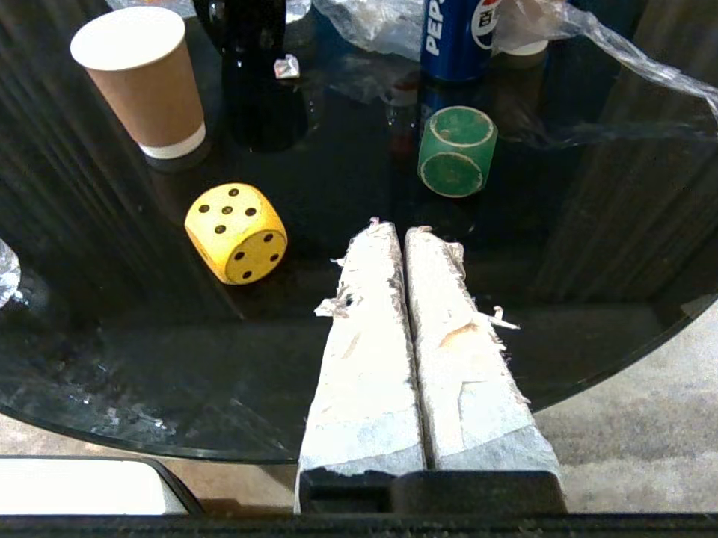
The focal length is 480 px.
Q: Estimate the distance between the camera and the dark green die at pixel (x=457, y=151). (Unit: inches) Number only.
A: 13.1
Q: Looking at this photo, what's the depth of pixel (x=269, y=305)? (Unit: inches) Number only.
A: 12.6
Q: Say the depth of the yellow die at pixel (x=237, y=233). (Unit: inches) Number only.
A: 11.5
